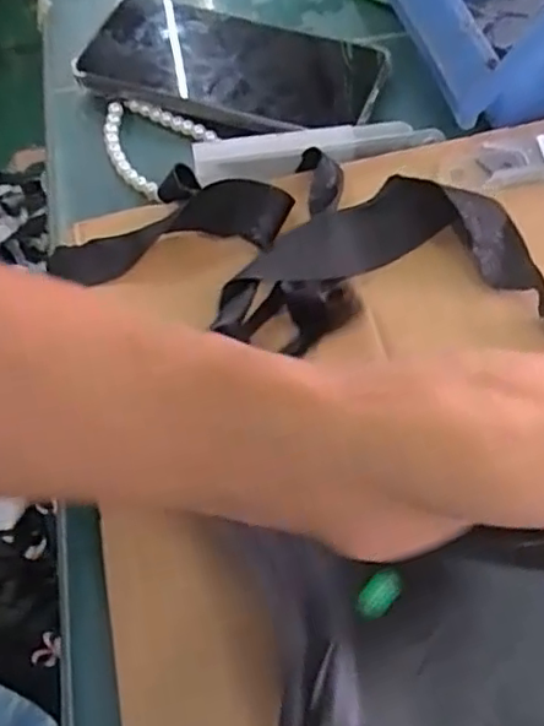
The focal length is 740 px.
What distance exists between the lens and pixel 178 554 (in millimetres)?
282

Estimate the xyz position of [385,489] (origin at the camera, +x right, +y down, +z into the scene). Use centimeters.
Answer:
(2.8, 3.1, 17.9)

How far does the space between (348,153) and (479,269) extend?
0.305 ft

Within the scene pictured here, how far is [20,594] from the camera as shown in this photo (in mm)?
1030

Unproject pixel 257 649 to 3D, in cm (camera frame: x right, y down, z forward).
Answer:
(-0.5, 11.0, 28.4)

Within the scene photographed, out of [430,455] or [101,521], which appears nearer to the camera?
[430,455]

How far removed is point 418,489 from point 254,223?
19.9 centimetres

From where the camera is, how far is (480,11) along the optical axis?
43.0 cm

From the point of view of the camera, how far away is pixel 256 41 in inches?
16.50

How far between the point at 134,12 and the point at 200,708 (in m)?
0.370

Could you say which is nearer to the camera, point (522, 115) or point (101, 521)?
point (101, 521)

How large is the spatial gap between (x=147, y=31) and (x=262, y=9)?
0.078 metres

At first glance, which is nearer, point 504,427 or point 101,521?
point 504,427

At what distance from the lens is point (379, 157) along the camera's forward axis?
0.371 metres

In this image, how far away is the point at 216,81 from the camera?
401 millimetres

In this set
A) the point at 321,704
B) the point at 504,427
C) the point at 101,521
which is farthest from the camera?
the point at 101,521

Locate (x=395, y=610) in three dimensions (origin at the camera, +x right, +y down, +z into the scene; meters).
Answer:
(0.040, 0.079, 0.233)

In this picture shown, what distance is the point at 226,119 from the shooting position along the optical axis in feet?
1.279

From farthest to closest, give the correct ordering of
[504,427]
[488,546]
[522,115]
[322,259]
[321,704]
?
[522,115], [322,259], [488,546], [321,704], [504,427]

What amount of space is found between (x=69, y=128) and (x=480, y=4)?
252 millimetres

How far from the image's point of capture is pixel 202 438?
19.0 centimetres

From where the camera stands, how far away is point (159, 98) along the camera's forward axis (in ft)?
1.320

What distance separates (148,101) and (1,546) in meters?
0.815
